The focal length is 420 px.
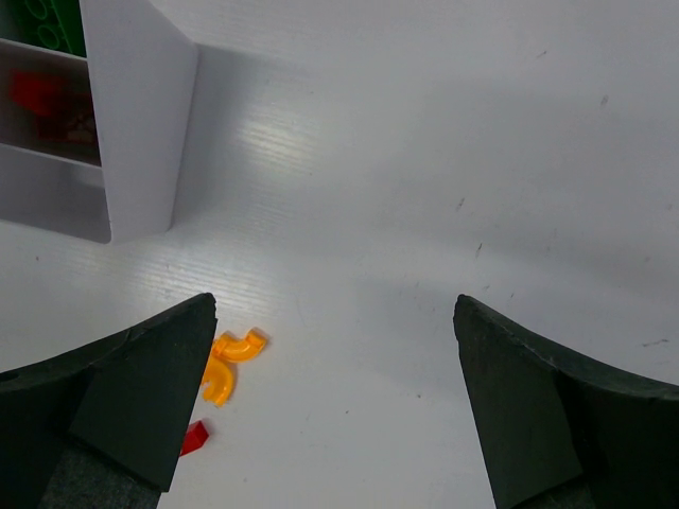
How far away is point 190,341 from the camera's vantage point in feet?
0.417

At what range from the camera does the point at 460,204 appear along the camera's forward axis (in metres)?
0.303

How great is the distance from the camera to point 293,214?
1.023 feet

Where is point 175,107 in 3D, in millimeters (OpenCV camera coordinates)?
(-116, -98, 279)

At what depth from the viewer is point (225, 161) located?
30.9 centimetres

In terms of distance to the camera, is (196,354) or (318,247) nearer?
(196,354)

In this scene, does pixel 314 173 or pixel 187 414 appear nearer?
pixel 187 414

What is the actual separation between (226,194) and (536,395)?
10.72 inches

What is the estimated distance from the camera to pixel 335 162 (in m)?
0.304

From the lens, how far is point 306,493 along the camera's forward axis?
0.344m

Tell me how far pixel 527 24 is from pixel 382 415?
1.000 ft

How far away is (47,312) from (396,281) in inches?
11.11

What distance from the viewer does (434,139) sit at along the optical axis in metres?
0.298

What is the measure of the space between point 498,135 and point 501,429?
9.47 inches

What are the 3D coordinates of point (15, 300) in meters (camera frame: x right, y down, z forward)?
(-0.270, 0.039, 0.334)

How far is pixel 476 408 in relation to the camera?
4.83 inches

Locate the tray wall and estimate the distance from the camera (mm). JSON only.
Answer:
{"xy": [138, 127], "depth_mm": 240}
